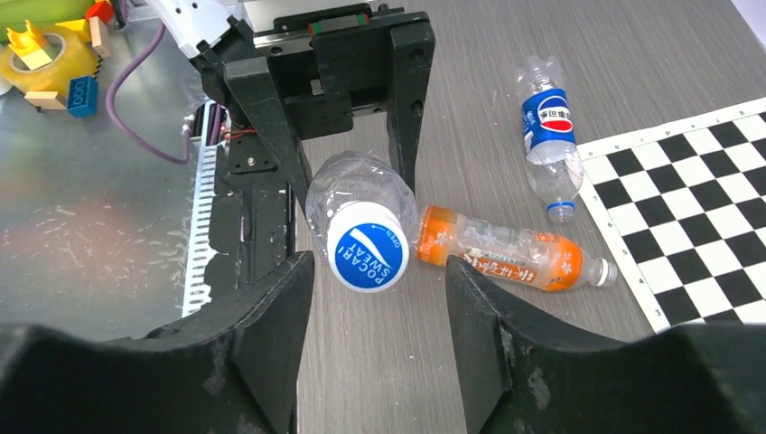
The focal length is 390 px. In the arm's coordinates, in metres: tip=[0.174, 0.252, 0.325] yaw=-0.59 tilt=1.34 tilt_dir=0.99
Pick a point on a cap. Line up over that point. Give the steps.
Cap: at (368, 246)
Spot straight below the gripper: (377, 262)
Offset right in the picture ≈ -0.002 m
Offset up in the picture ≈ 0.000 m
Picture right, in the arm's axes = (cos(yaw), sin(yaw)) = (cos(-0.59), sin(-0.59)) = (0.831, -0.556)
Picture up, in the arm's axes = (-sin(yaw), cos(yaw)) = (0.556, 0.831)
Move = offset right × picture right + offset up × picture up = -0.002 × (0.831, -0.556) + 0.000 × (0.556, 0.831) = (-0.002, 0.001) m
New position = tip + move = (0.174, 0.252) + (-0.002, 0.001) = (0.172, 0.253) m
Distance to move = √((-0.002)² + 0.001²) = 0.002 m
Lined up to begin with (within 0.02 m)? 0.002 < 0.02, so yes
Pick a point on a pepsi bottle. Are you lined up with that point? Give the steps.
Pepsi bottle: at (542, 90)
Spot straight below the gripper: (377, 262)
Offset right in the picture ≈ 0.194 m
Offset up in the picture ≈ 0.315 m
Picture right, in the arm's axes = (cos(yaw), sin(yaw)) = (cos(-0.59), sin(-0.59)) = (0.831, -0.556)
Picture up, in the arm's axes = (-sin(yaw), cos(yaw)) = (0.556, 0.831)
Move = offset right × picture right + offset up × picture up = 0.194 × (0.831, -0.556) + 0.315 × (0.556, 0.831) = (0.336, 0.154) m
New position = tip + move = (0.174, 0.252) + (0.336, 0.154) = (0.510, 0.406) m
Distance to move = √(0.336² + 0.154²) = 0.370 m
Lined up (within 0.02 m)? 0.370 ≥ 0.02, so no
